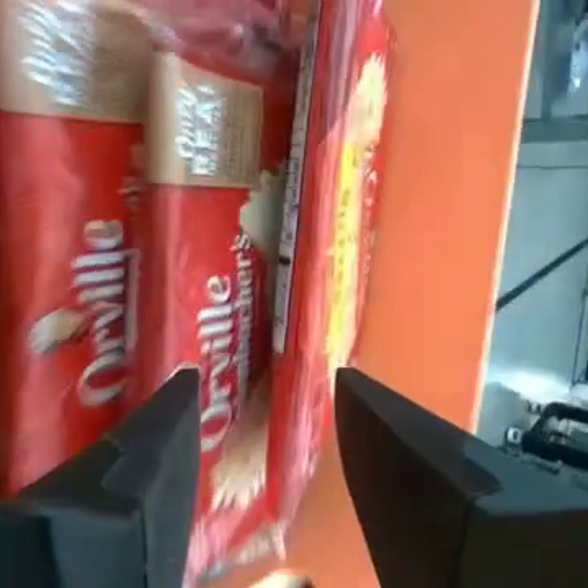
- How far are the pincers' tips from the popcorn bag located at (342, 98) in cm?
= 8.0
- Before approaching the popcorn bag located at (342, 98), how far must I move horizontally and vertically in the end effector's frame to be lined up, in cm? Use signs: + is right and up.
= (2.1, 5.6)
